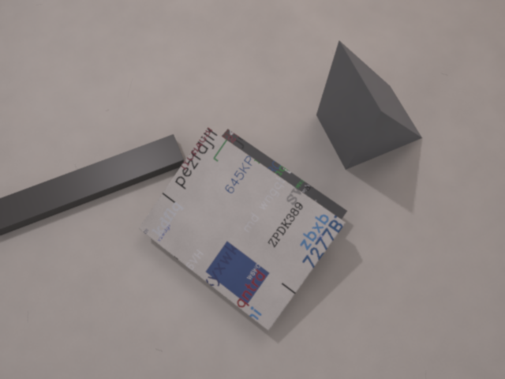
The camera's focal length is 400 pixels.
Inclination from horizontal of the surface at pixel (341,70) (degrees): 90
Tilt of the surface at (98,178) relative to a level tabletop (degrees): 0
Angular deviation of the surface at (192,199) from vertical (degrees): 73
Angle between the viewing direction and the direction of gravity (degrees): 18
